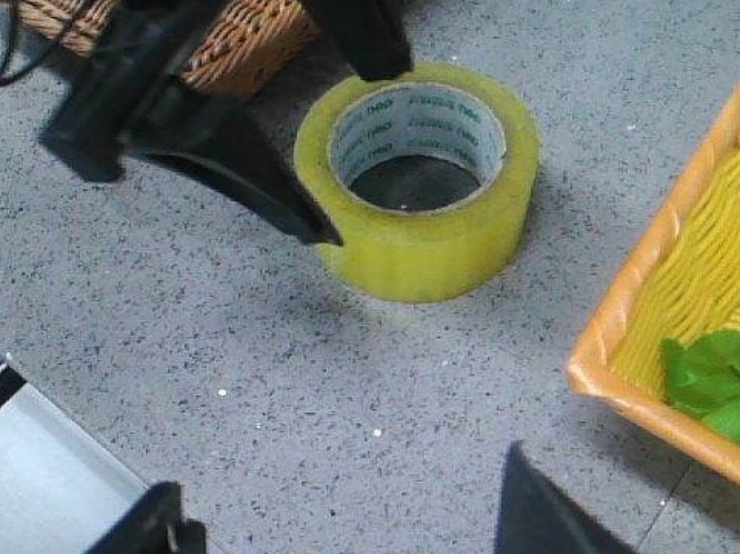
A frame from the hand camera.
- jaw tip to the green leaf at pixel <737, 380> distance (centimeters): 21.5
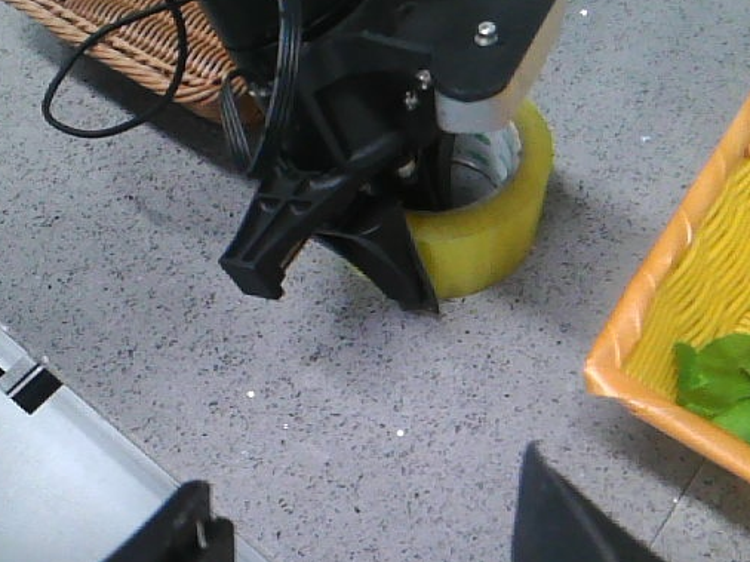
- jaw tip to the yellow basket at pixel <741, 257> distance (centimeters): 27.3
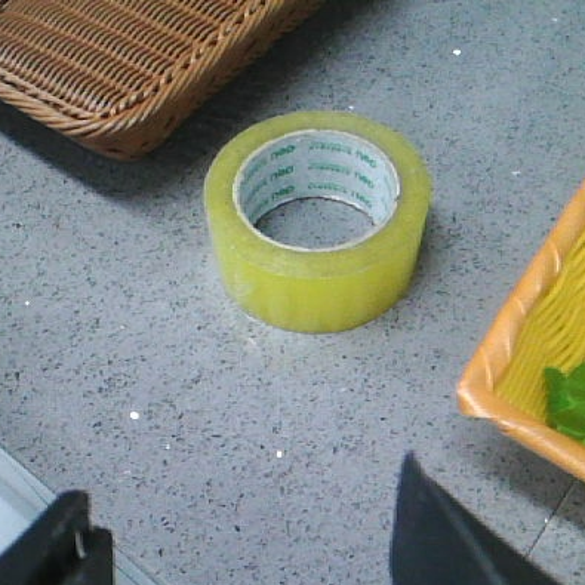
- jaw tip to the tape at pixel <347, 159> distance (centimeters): 30.9
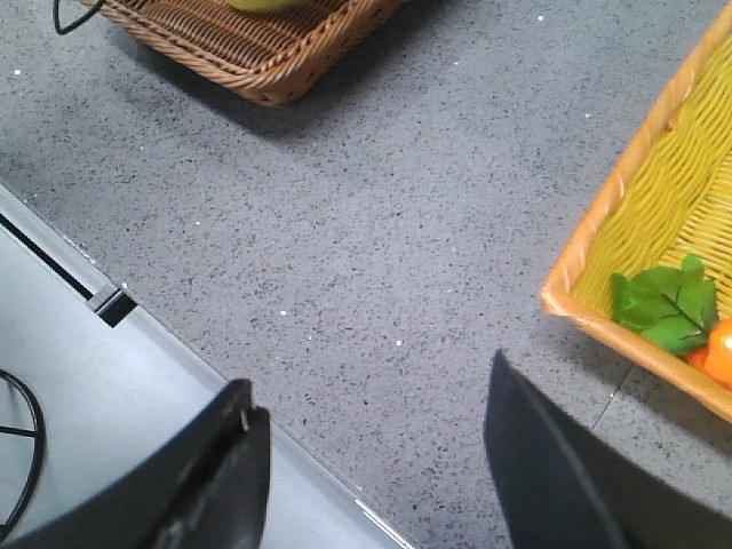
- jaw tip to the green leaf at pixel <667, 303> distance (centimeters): 21.4
